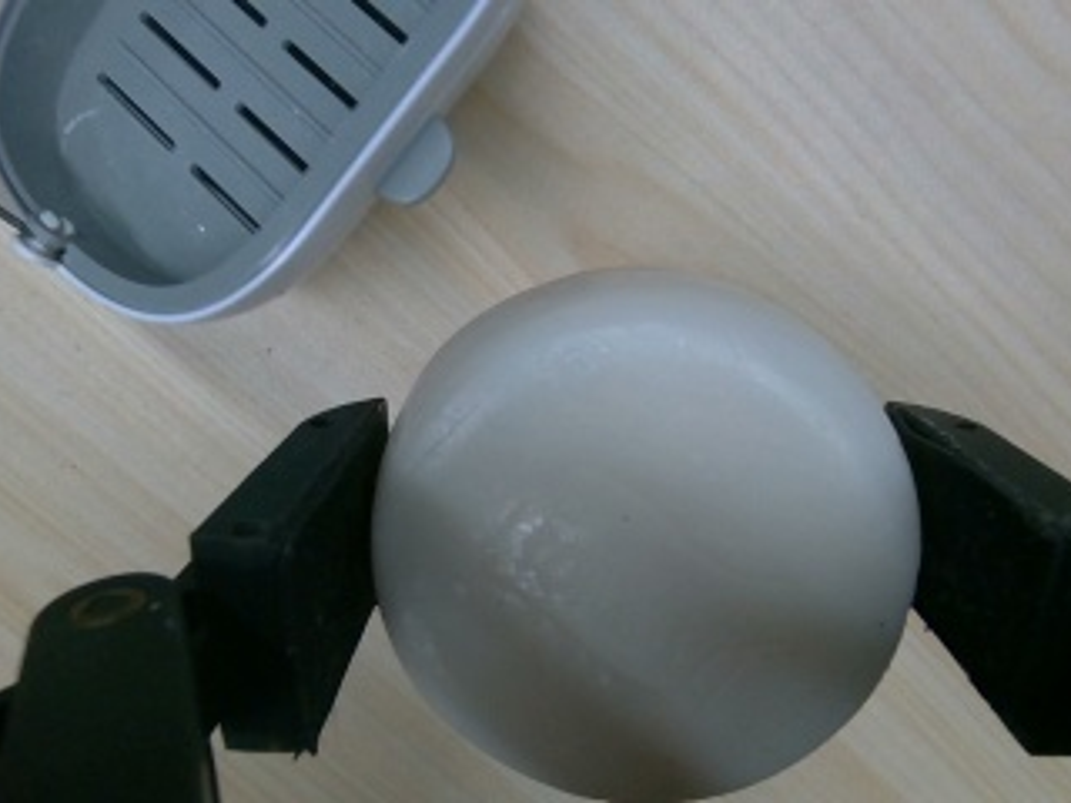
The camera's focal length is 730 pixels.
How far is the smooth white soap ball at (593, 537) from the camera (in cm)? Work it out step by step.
Real size ≈ 5.8 cm
Edges: (376, 537), (918, 537)
Size in the image = 918 - 376 = 542 px
Distance from the camera = focal length * real size / size in the image = 730 * 5.8 / 542 = 7.8 cm
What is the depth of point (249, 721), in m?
0.07
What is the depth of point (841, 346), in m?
0.20
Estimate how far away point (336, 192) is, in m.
0.14
